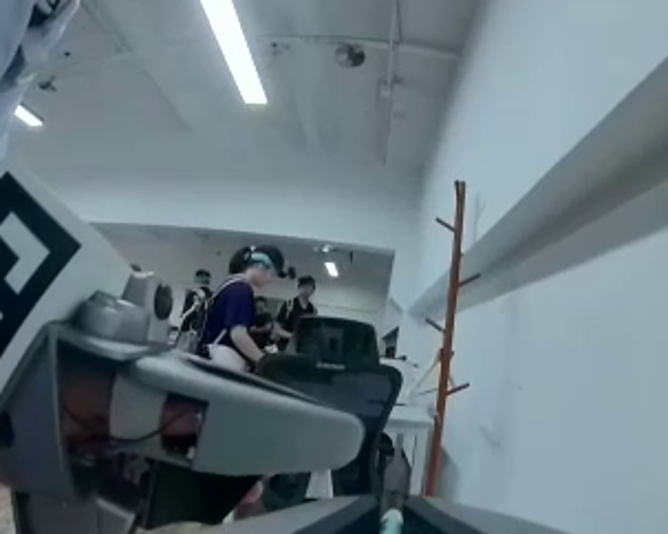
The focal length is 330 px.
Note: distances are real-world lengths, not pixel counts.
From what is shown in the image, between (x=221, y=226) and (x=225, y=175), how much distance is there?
23.76 inches

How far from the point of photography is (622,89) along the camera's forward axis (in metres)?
0.377

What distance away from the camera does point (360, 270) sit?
5.176m

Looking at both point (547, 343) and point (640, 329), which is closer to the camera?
point (640, 329)

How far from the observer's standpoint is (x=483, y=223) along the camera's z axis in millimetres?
1023

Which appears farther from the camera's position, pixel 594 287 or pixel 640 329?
pixel 594 287

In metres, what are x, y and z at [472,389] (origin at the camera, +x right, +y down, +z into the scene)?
(0.583, 0.509, 1.255)

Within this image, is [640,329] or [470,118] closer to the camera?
[640,329]

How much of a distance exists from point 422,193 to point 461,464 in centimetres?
259.1

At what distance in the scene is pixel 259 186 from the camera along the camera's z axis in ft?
12.343

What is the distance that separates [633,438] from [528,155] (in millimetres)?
668

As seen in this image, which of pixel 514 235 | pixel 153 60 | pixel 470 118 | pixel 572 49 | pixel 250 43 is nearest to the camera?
pixel 572 49

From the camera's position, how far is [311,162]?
147.38 inches

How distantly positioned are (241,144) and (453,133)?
2748 millimetres

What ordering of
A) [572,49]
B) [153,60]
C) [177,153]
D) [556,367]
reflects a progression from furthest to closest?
[177,153], [153,60], [556,367], [572,49]

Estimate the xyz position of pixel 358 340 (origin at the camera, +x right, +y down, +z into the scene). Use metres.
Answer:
(0.079, 0.249, 1.108)

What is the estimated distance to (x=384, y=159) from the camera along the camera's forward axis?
3517 millimetres

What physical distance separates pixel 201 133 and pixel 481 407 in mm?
4189

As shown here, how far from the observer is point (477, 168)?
47.52 inches

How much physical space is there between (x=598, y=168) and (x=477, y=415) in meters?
1.001

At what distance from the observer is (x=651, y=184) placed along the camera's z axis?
17.86 inches

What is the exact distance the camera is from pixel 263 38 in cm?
225.6

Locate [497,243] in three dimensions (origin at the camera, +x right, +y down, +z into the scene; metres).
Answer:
(0.550, -0.094, 1.059)
